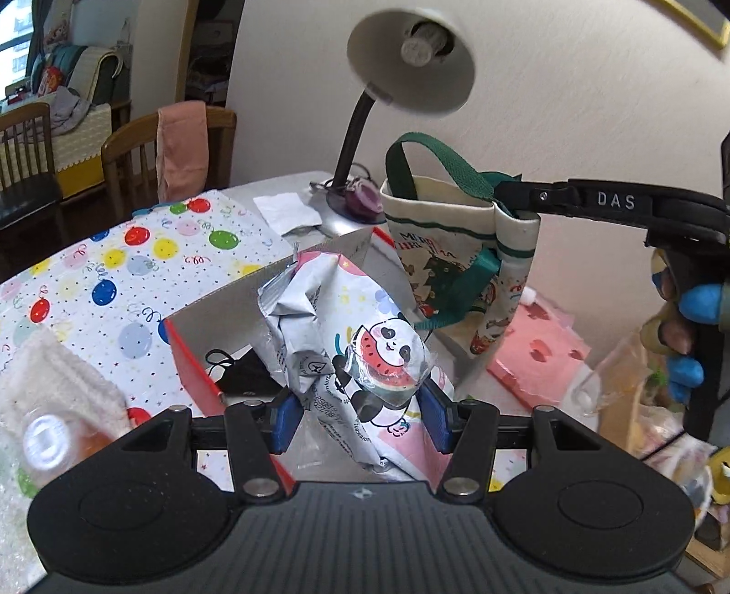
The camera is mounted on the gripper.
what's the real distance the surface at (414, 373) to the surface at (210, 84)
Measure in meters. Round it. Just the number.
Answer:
3.19
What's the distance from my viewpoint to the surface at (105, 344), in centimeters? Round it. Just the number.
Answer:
30
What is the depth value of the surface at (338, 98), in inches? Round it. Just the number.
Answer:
26
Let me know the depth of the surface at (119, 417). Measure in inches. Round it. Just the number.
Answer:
9
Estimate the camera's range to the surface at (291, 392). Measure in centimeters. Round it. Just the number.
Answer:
11
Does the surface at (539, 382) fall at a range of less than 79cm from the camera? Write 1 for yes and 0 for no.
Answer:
1
